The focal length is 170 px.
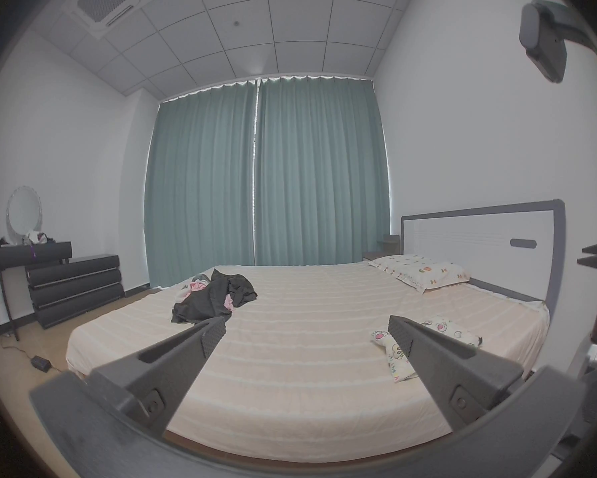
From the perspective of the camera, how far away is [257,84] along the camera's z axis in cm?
186.4

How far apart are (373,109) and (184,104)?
2742 millimetres

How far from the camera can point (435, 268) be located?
2.794 feet

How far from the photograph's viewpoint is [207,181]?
194.8cm

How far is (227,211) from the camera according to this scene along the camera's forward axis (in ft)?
6.431

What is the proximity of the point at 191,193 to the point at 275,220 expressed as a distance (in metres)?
1.154

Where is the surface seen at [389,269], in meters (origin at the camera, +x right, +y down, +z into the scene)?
(0.679, 0.235, 1.191)

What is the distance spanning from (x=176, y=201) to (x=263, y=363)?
232.0 cm

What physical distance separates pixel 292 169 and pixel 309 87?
1.251m

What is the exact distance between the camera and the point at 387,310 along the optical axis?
2.168 feet

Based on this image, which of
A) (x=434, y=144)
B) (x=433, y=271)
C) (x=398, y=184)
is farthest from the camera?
(x=398, y=184)

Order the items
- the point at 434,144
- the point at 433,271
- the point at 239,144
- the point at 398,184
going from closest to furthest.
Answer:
the point at 433,271
the point at 434,144
the point at 398,184
the point at 239,144

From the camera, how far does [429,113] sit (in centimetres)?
98.6

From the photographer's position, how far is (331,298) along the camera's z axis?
85.6 centimetres

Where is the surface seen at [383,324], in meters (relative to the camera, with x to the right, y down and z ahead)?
(0.314, 0.319, 0.563)

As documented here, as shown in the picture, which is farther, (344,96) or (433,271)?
(344,96)

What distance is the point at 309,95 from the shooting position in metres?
1.870

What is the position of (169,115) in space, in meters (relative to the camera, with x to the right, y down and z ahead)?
(-1.992, -1.848, 1.905)

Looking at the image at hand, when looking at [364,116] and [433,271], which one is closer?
[433,271]

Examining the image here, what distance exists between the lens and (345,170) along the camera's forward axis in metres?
1.926

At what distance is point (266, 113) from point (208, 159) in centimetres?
94.0

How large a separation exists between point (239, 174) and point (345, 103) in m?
1.669
